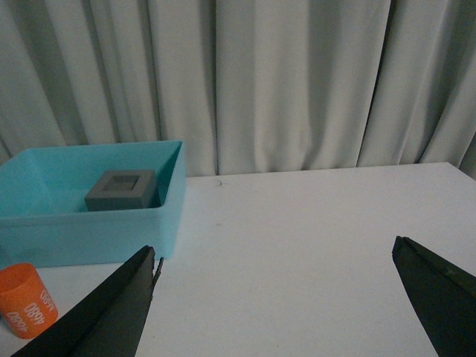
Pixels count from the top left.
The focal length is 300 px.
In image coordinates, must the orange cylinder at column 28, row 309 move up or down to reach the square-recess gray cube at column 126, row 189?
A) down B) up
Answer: B) up
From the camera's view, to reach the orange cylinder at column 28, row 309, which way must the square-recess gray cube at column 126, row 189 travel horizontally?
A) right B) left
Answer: B) left
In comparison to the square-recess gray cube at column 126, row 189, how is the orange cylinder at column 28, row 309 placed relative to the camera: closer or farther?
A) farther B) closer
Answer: B) closer
